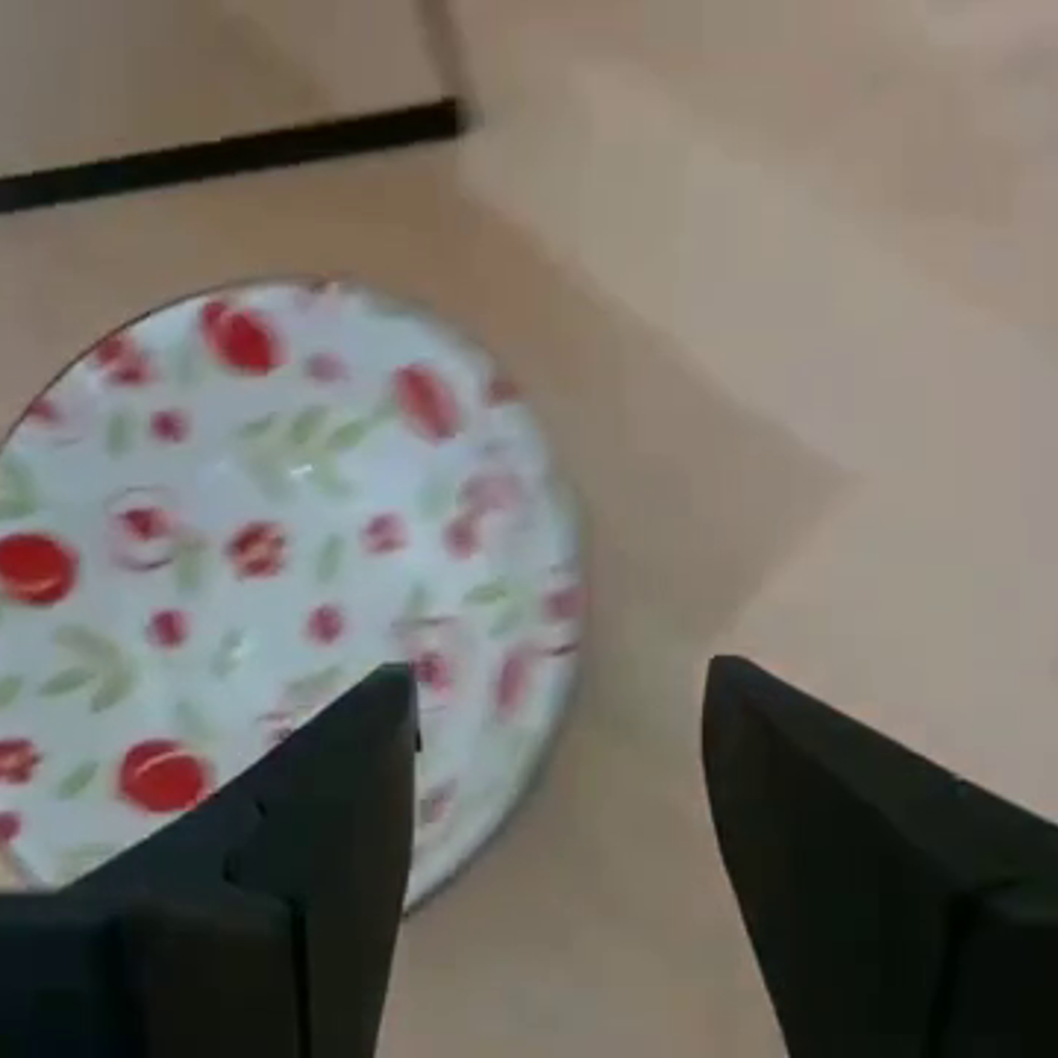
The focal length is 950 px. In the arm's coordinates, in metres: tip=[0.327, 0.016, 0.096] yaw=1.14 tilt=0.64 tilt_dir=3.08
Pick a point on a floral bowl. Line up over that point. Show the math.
Floral bowl: pixel (263, 574)
Spot straight below the gripper: (633, 723)
Offset right in the image ≈ -0.078 m
Offset up in the image ≈ 0.033 m
Image right, in the arm's axes = (cos(yaw), sin(yaw)) = (cos(1.14), sin(1.14)) = (0.418, 0.909)
Image up, in the arm's axes = (-sin(yaw), cos(yaw)) = (-0.909, 0.418)
Move = offset right × image right + offset up × image up = -0.078 × (0.418, 0.909) + 0.033 × (-0.909, 0.418) = (-0.063, -0.057) m
Goal = tip + move = (0.327, 0.016) + (-0.063, -0.057) = (0.264, -0.041) m
Distance to move = √((-0.063)² + (-0.057)²) = 0.085 m
Lined up before moving (within 0.02 m)? 0.085 ≥ 0.02, so no
